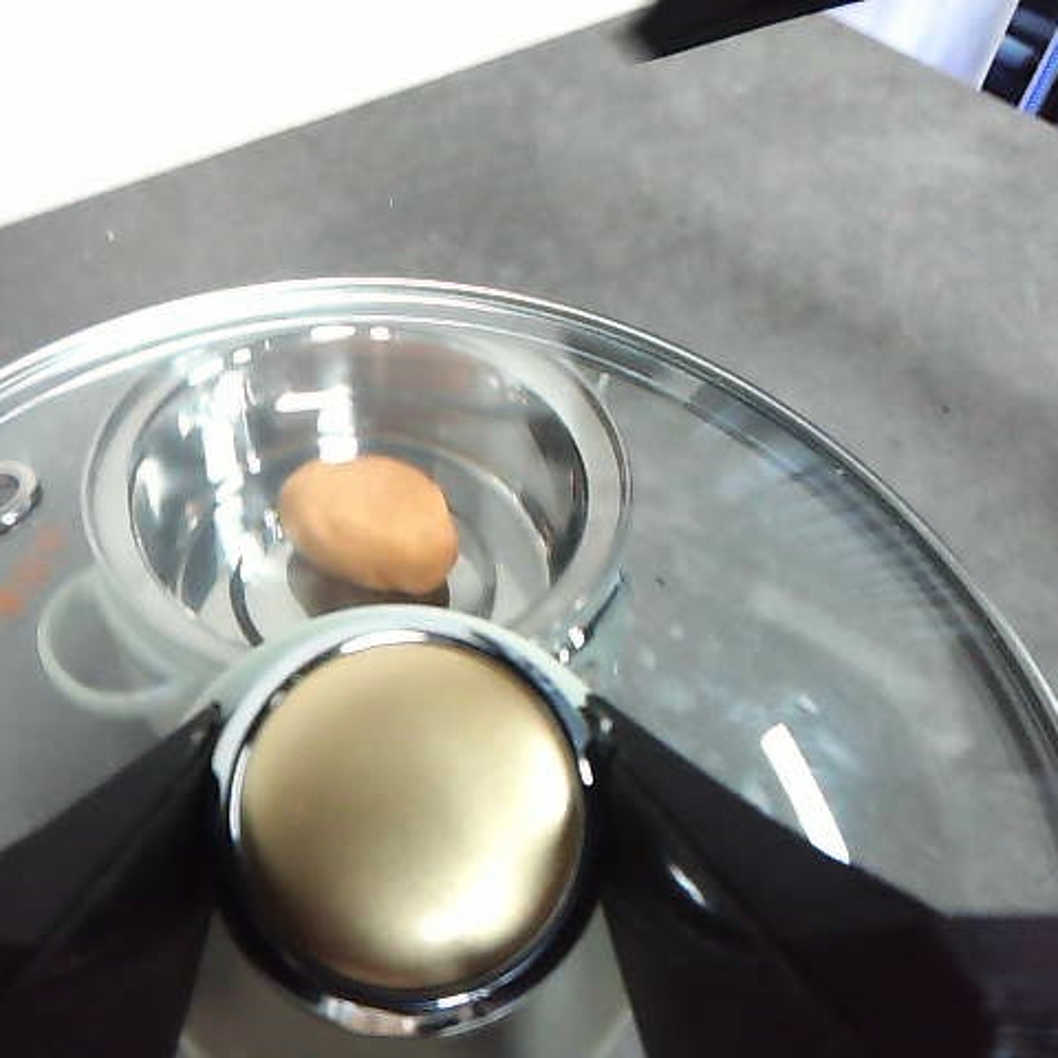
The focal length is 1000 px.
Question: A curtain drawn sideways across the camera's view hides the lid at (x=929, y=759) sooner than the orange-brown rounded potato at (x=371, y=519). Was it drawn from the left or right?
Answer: Right

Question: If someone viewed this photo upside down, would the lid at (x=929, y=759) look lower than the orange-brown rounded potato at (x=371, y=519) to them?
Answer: No

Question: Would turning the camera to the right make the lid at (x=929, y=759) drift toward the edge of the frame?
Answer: No

